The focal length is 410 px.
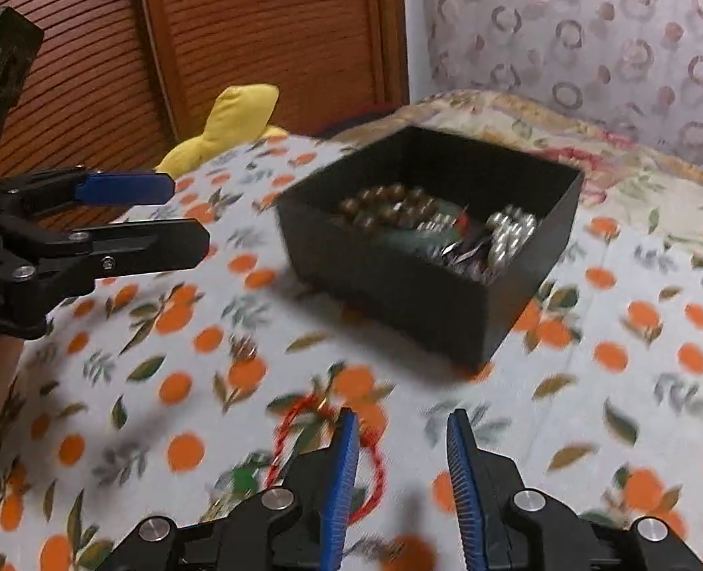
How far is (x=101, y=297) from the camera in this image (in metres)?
0.276

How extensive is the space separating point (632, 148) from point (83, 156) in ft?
4.691

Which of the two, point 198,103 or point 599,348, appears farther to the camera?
point 198,103

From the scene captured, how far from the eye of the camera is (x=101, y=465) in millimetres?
168

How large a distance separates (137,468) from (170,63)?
32.65 inches

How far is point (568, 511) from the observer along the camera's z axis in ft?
0.210

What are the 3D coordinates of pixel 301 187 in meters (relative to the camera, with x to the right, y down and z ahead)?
(-0.029, -0.055, 0.226)

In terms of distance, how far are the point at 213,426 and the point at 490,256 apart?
0.538 ft

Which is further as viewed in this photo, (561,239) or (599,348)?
(561,239)

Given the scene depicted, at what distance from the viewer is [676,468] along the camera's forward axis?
0.122 m

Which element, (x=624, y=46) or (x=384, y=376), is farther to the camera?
(x=624, y=46)

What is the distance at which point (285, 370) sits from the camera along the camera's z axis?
200 mm

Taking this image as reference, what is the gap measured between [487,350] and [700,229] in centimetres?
90.3

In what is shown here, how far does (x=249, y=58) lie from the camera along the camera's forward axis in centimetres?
86.3

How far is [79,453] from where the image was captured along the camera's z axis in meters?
0.174

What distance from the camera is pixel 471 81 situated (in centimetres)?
195.6

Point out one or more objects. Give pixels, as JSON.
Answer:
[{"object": "red cord bracelet", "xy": [297, 408]}]

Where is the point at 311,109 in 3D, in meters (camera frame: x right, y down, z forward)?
(-0.123, -0.500, 1.084)
